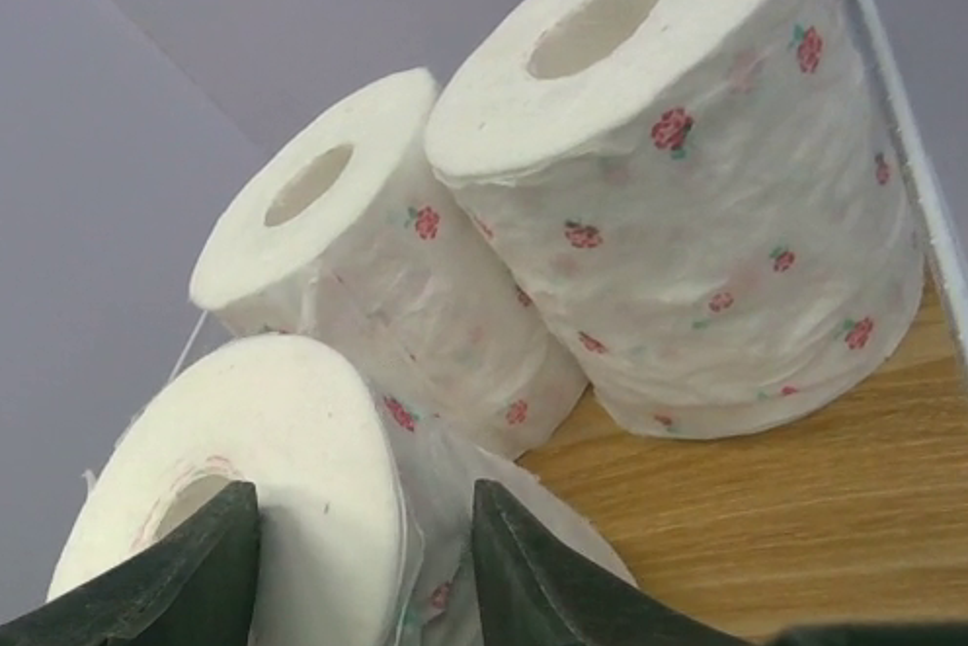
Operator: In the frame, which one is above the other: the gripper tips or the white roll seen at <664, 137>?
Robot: the white roll seen at <664, 137>
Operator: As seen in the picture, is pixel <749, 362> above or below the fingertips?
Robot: above
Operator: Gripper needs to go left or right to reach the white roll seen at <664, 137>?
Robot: right
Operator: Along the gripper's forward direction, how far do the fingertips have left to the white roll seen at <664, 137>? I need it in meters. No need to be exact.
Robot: approximately 0.07m
